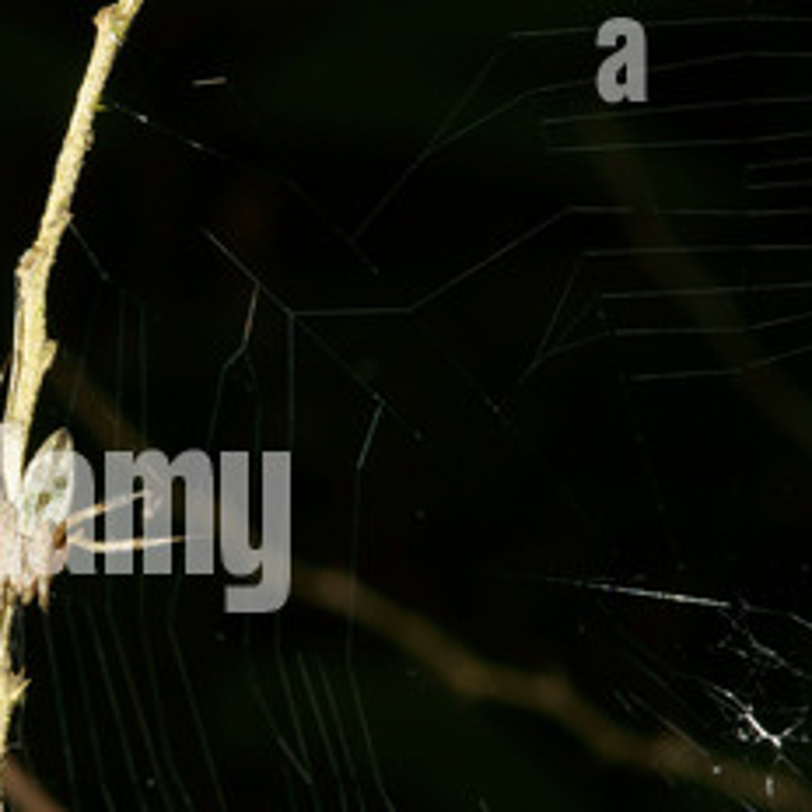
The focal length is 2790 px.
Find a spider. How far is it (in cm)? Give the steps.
Location: (36, 512)
Edges: (1, 376), (47, 607)
Size in pixels = sqrt((47 - 1)^2 + (607 - 376)^2) = 236 px
True size ≈ 2.0 cm
Depth = focal length * true size / size in pixels = 2790 * 2.0 / 236 = 23.6 cm
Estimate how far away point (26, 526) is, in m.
0.236
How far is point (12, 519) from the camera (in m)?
0.236
